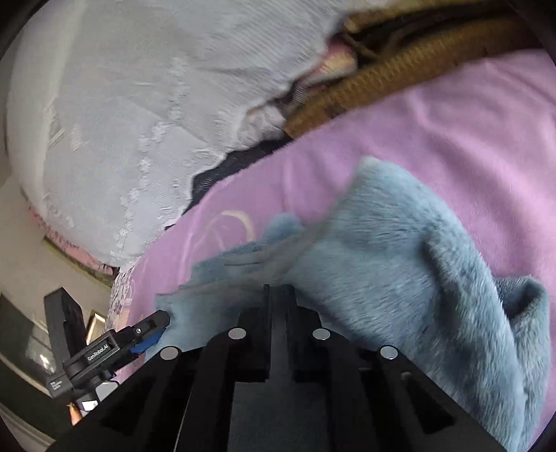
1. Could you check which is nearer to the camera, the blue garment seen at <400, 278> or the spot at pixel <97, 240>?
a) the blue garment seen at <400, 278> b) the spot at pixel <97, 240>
a
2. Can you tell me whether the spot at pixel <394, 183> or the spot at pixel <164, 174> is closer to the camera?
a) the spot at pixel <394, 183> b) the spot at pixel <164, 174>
a
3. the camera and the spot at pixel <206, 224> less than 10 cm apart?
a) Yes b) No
b
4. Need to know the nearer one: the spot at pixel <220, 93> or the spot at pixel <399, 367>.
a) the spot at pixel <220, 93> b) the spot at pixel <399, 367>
b
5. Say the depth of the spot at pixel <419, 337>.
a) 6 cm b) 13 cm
a
